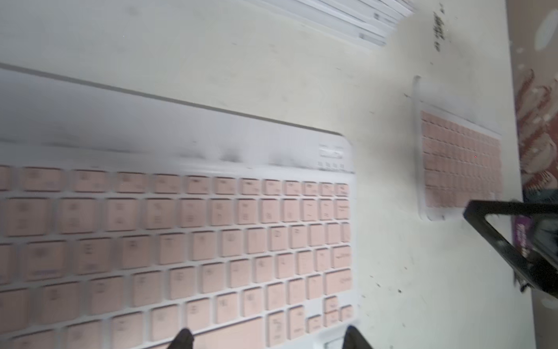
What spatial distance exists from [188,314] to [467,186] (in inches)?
14.61

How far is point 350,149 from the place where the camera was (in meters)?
0.230

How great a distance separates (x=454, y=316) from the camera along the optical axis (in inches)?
12.17

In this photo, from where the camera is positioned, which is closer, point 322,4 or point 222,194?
point 222,194

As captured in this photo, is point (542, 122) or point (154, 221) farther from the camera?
point (542, 122)

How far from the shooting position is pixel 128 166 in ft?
0.411

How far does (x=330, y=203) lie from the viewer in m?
0.208

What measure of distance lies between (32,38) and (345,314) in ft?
0.798

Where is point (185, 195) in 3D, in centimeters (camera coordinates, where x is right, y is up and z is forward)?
(-5.2, -1.1, 14.2)

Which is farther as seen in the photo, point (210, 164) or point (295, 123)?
point (295, 123)

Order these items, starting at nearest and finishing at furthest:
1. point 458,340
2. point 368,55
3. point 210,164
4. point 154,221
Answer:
point 154,221, point 210,164, point 368,55, point 458,340

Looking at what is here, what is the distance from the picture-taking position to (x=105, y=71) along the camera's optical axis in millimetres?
128

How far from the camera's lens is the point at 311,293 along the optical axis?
7.39 inches

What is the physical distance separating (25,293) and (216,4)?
17.1 centimetres

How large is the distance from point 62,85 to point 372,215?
23.0 centimetres

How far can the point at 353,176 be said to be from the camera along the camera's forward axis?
22.8cm

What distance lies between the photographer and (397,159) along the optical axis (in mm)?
272

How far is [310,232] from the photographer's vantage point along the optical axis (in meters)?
0.193

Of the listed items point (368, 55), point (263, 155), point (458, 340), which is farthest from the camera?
point (458, 340)

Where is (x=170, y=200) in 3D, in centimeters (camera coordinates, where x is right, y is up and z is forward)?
(-5.7, -1.3, 13.6)

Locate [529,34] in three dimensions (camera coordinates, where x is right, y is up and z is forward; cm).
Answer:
(48.8, 25.3, 55.6)

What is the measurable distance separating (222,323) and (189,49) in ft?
0.492

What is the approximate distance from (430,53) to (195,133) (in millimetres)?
321
